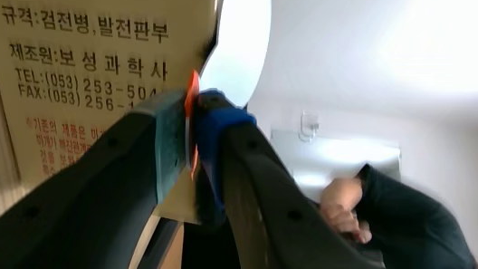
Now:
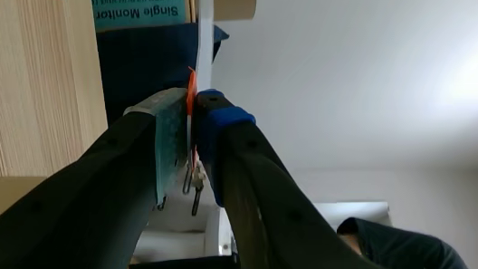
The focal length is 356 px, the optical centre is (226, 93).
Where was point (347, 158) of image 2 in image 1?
[370, 100]
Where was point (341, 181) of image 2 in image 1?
[359, 122]
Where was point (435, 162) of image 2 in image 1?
[459, 119]
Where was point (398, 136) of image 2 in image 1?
[430, 83]
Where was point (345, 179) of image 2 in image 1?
[363, 121]
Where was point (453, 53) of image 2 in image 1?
out of view
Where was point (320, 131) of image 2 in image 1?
[352, 65]
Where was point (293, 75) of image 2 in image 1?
out of view
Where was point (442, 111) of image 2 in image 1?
out of view
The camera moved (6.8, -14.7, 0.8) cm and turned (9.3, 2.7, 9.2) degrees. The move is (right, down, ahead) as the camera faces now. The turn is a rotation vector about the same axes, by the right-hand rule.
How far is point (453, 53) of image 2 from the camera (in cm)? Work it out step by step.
Same point in image 1: out of view, so can't triangulate
Depth by eye ≈ 132.3 cm
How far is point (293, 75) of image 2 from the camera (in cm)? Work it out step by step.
Same point in image 1: out of view, so can't triangulate
Depth by eye ≈ 148.5 cm
